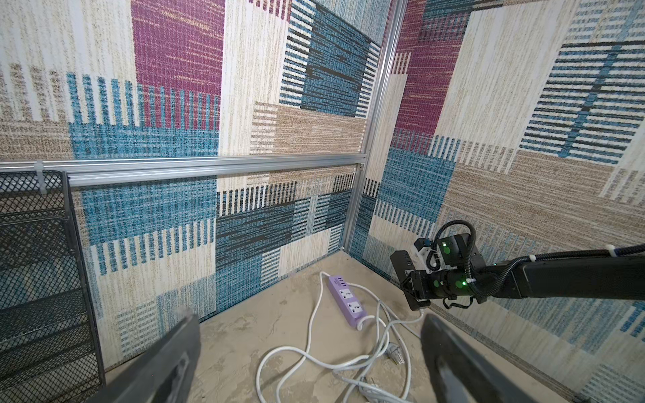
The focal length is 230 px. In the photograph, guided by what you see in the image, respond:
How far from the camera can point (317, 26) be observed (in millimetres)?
536

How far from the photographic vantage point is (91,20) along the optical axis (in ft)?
0.923

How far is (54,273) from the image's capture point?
318mm

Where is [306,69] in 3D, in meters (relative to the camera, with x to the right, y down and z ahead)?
(-0.013, -0.291, 0.555)

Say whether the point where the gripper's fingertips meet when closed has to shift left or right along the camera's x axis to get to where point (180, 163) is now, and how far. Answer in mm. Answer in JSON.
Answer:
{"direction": "left", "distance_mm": 223}

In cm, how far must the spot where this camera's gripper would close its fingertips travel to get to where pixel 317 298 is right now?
64.1

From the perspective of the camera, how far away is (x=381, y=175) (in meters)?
0.845

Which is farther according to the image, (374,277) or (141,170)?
(374,277)

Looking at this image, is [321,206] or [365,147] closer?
[321,206]

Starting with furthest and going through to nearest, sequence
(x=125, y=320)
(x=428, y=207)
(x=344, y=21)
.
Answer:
(x=428, y=207)
(x=344, y=21)
(x=125, y=320)

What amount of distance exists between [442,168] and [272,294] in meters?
0.632

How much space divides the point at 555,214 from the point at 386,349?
512mm

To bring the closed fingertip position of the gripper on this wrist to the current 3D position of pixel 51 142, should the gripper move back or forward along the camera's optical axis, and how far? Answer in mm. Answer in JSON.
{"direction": "forward", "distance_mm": 194}

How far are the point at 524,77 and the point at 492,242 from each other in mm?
402

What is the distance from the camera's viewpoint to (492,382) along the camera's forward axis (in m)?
0.062

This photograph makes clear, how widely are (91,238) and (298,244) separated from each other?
523mm

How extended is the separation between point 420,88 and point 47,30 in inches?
31.46

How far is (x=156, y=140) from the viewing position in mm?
374

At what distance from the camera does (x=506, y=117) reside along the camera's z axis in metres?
0.578

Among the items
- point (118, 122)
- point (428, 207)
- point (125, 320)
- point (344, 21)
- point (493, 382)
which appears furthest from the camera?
point (428, 207)

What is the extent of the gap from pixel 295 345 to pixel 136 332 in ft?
1.082

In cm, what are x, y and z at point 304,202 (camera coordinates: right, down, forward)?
(-2.6, 1.8, 72.2)

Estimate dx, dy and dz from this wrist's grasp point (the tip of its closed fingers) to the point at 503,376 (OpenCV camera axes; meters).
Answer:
(0.054, -0.003, -0.031)

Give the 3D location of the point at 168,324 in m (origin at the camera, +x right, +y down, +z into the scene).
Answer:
(-0.314, 0.265, 0.495)

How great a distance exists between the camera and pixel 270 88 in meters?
0.497

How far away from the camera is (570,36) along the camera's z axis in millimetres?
489
